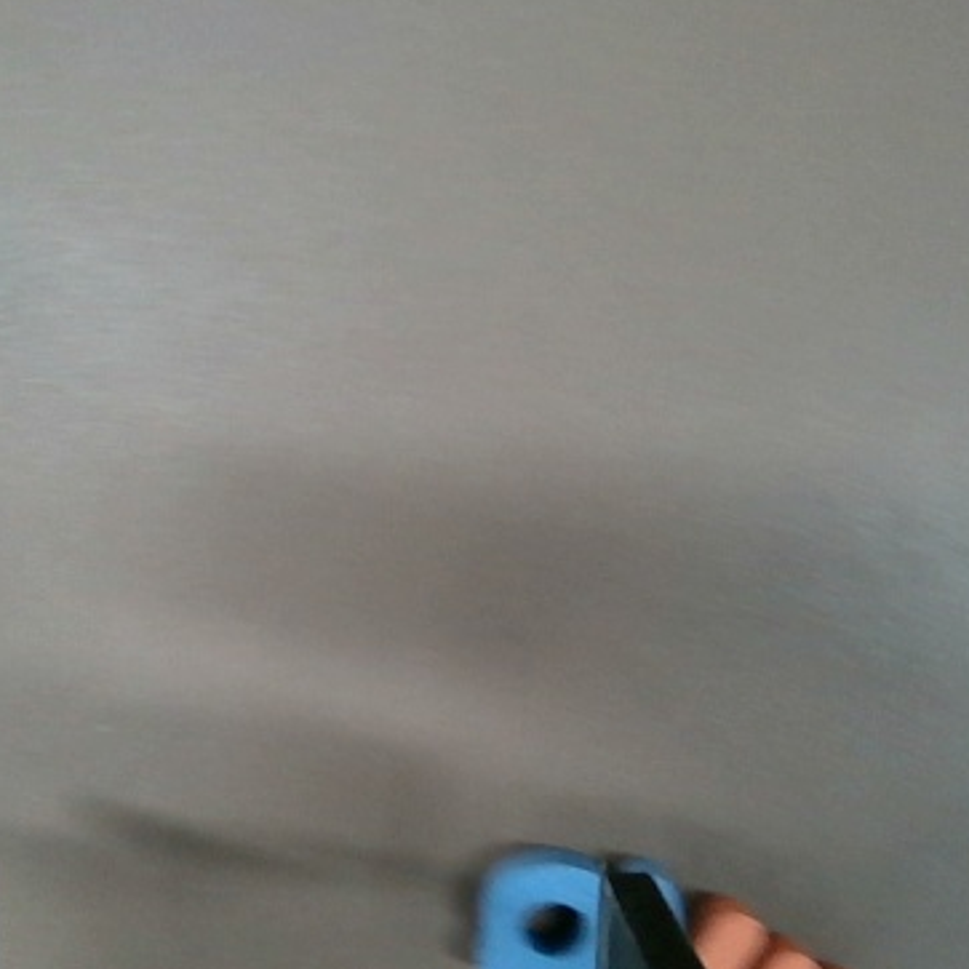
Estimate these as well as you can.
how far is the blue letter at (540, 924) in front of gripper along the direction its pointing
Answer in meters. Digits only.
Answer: 0.017
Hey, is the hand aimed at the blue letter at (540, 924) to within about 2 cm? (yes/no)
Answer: no
